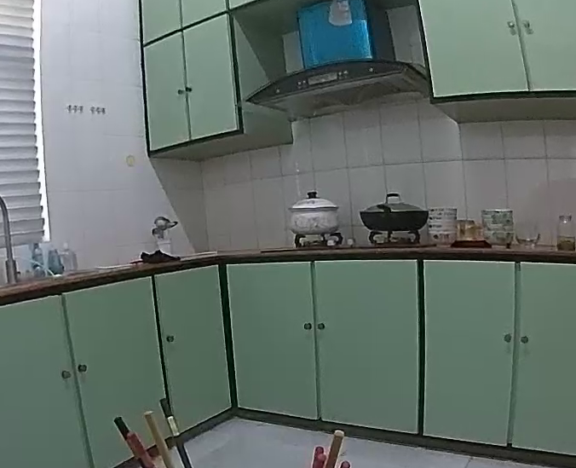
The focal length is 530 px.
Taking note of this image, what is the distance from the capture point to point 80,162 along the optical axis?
237.7 centimetres

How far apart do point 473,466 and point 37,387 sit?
1.556 meters

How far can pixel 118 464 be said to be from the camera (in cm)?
173.8

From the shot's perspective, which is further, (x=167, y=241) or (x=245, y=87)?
(x=167, y=241)

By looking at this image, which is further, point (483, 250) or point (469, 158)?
point (469, 158)

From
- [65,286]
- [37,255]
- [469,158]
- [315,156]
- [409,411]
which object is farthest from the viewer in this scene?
[315,156]

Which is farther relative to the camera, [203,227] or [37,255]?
[203,227]

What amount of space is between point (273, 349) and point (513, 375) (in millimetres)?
1037

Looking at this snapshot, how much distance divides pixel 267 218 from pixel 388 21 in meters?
1.251

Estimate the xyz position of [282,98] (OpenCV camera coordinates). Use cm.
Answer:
(-1.8, -62.2, 233.6)

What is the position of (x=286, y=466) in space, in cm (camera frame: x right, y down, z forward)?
(0.1, 85.0, 179.1)

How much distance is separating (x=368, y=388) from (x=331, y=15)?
1659mm

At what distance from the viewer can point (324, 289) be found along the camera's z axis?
6.911 feet

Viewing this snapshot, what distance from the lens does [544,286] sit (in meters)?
1.628

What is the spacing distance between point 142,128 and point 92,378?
1499 mm

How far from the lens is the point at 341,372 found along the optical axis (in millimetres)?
2076

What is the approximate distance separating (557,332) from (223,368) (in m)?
1.468

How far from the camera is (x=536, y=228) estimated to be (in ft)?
7.000

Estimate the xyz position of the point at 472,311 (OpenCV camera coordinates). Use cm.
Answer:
(65.8, 25.0, 177.6)

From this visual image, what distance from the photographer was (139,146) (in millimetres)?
2702

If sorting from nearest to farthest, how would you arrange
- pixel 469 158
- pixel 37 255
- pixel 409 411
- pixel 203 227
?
pixel 409 411, pixel 37 255, pixel 469 158, pixel 203 227

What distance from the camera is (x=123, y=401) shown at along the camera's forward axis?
1.806 metres

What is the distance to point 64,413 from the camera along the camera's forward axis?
1573 mm
